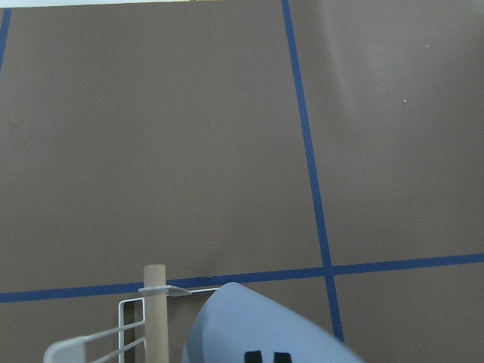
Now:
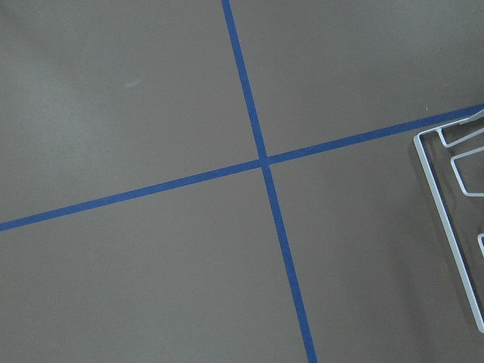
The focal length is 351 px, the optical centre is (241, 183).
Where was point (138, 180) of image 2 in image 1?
out of view
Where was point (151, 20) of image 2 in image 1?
out of view
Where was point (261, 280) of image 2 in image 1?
out of view
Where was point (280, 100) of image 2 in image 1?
[3, 233]
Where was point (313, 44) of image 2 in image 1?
[57, 180]
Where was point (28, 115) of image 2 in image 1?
out of view
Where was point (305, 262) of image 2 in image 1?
out of view
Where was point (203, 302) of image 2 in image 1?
out of view
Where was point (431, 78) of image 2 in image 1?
[161, 239]
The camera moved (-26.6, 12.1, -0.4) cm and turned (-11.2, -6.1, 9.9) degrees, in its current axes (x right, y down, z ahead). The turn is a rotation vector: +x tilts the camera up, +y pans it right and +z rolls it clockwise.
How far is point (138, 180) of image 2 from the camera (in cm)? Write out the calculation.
Same point in image 1: out of view, so can't triangulate
Depth by eye ≈ 44.2 cm
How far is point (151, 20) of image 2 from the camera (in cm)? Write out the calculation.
Same point in image 1: out of view, so can't triangulate
Depth by eye ≈ 46.5 cm
